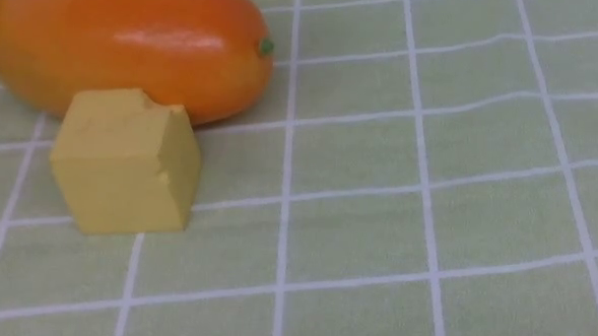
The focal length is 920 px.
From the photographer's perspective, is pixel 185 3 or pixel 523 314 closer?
pixel 523 314

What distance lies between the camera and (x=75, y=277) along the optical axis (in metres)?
0.306

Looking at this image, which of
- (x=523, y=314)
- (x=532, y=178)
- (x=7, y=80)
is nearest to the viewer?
(x=523, y=314)

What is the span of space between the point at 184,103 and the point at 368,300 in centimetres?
9.9

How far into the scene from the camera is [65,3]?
33.0 cm

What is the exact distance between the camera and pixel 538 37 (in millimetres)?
365

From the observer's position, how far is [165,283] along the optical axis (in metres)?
0.298

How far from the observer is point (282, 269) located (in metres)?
0.295

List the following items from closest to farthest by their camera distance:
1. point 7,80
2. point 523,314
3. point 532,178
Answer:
point 523,314 → point 532,178 → point 7,80

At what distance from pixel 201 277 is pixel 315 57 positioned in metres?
0.119

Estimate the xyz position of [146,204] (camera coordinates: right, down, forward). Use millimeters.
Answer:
(-49, 12, 308)

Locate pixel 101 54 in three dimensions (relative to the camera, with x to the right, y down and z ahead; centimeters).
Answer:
(-6.7, -3.9, 32.2)

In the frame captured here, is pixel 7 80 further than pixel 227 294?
Yes

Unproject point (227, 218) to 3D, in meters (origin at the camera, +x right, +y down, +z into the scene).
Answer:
(-0.024, 0.017, 0.316)

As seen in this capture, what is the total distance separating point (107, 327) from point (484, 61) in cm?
17.4

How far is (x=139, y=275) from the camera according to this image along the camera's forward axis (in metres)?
0.303

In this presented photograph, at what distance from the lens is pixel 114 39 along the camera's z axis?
1.051 feet

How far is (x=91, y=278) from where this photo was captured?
305mm

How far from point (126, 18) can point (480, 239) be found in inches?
5.53

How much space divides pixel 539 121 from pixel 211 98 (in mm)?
118

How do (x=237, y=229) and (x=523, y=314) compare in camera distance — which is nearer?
(x=523, y=314)

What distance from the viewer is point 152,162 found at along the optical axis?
0.296 metres

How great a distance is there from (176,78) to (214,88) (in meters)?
0.014
